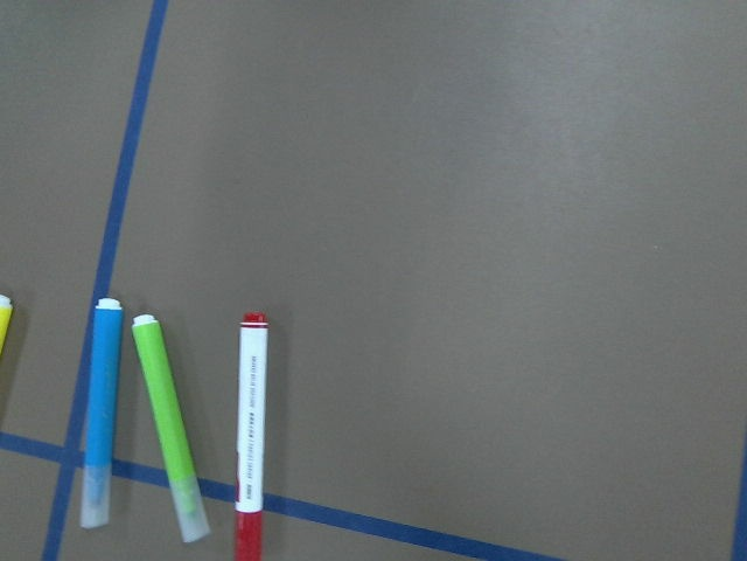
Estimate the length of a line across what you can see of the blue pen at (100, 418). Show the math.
True span ≈ 13.2 cm
Edge pixels: (93, 527), (109, 298)
Span in the image = √((109 − 93)² + (527 − 298)²) = 230 px
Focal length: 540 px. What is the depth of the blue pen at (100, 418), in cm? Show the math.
Depth = focal length × true span / span in the image = 540 × 13.2 / 230 = 31.0 cm
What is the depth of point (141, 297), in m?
0.32
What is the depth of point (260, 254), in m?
0.32
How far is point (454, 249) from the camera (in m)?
0.32
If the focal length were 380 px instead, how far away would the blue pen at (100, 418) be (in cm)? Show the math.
Depth = focal length × true span / span in the image = 380 × 13.2 / 230 = 21.8 cm
